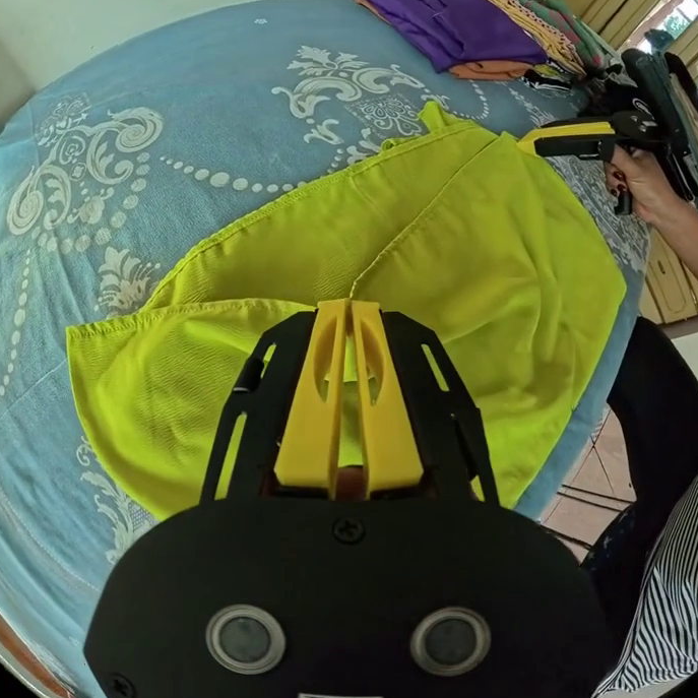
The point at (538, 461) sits 28.3 centimeters from the camera.
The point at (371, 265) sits 27.3 centimeters from the camera.
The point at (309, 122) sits 29.5 centimeters from the camera.
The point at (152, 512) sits 18.5 centimeters from the camera.
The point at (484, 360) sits 28.5 centimeters from the camera.
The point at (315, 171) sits 28.8 centimeters from the camera.
